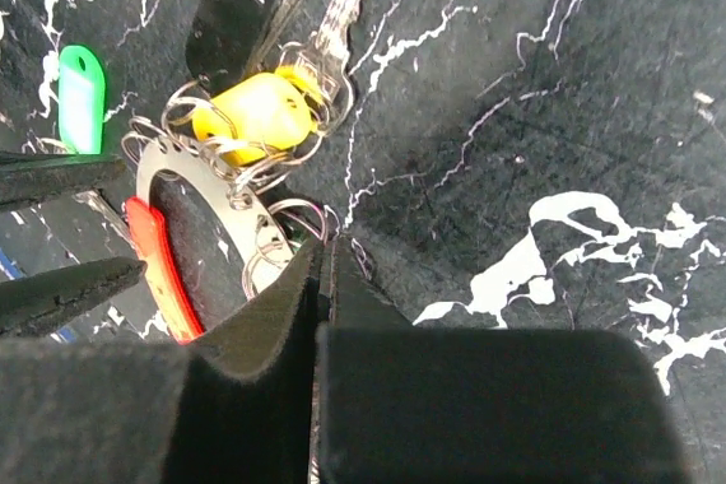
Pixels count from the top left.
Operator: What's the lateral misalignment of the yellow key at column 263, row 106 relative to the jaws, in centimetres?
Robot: I'd say 1.7 cm left.
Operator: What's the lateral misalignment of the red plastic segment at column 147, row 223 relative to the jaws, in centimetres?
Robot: I'd say 7.0 cm left.
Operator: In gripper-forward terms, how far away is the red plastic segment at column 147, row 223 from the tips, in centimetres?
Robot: About 4.2 cm.
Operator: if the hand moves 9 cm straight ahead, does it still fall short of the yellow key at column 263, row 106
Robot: No
